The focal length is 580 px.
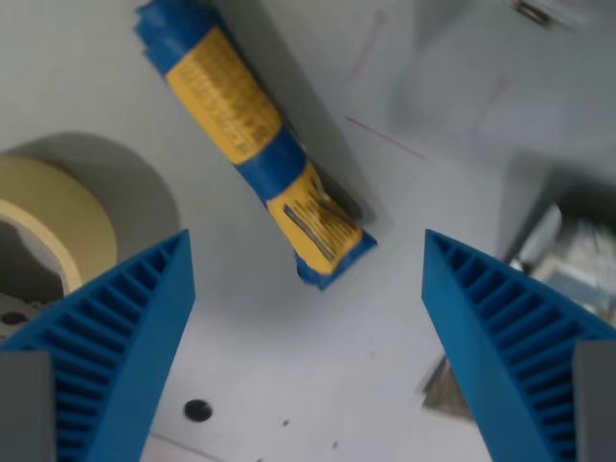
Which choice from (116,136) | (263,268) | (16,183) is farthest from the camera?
(263,268)

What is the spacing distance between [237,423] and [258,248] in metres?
0.124

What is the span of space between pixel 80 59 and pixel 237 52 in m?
0.073

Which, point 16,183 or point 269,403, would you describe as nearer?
point 16,183

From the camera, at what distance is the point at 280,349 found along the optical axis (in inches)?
13.48

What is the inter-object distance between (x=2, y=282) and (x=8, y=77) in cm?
11.3

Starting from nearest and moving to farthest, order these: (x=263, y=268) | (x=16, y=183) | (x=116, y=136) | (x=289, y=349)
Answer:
(x=16, y=183)
(x=116, y=136)
(x=263, y=268)
(x=289, y=349)

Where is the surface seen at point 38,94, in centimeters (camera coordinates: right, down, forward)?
(-13.0, -6.8, 28.0)

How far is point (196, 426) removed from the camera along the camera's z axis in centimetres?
36.8

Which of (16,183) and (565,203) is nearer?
(16,183)

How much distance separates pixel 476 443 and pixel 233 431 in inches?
6.08

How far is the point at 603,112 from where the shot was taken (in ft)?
0.925

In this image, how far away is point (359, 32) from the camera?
0.878ft

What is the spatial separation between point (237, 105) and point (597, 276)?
7.49 inches

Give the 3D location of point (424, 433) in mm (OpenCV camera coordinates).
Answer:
(72, 124, 369)

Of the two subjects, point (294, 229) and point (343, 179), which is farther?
point (343, 179)

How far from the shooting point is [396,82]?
0.277 meters

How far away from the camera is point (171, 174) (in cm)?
29.7

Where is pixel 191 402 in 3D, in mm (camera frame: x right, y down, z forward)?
(-74, 102, 360)

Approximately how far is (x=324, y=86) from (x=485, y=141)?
3.31 inches

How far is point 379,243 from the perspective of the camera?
1.027 feet

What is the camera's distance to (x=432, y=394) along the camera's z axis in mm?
347

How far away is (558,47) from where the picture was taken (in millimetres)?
270
